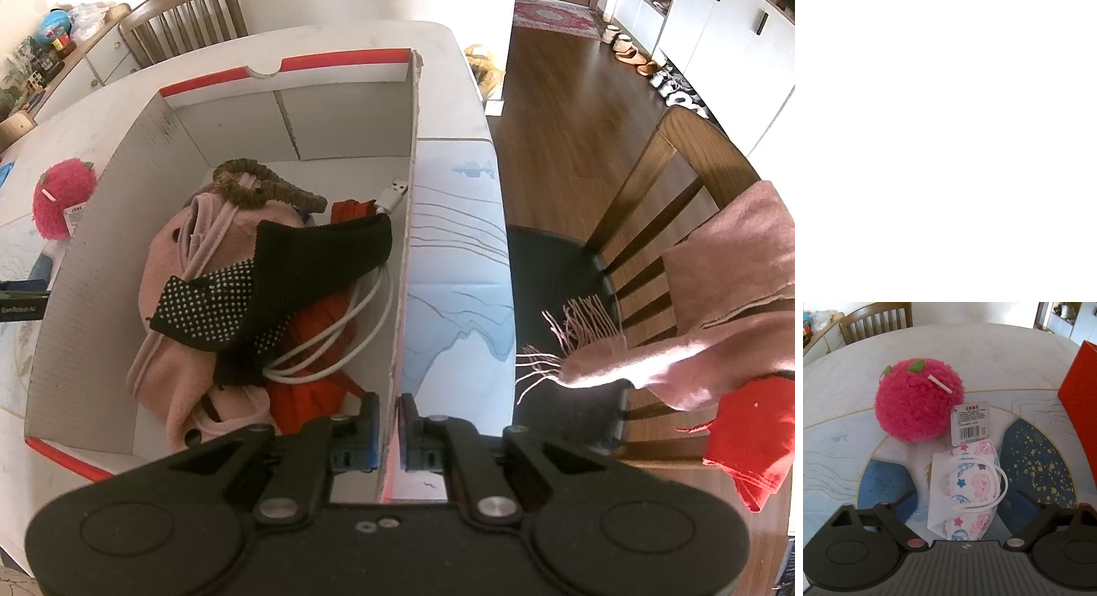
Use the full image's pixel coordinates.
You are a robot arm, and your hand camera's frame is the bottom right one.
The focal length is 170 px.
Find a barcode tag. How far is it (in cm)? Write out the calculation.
Location: (970, 422)
Edges: (968, 403), (971, 442)
Size in pixels = sqrt((971 - 968)^2 + (442 - 403)^2) = 39 px
Real size: about 4.2 cm
Depth = focal length * real size / size in pixels = 170 * 4.2 / 39 = 18.3 cm
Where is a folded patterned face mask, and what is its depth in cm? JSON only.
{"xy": [968, 489], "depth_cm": 16.1}
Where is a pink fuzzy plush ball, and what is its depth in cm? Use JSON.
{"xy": [918, 401], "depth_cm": 13.5}
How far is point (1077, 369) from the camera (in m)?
0.17
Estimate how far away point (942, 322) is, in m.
0.85
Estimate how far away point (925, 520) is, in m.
0.15
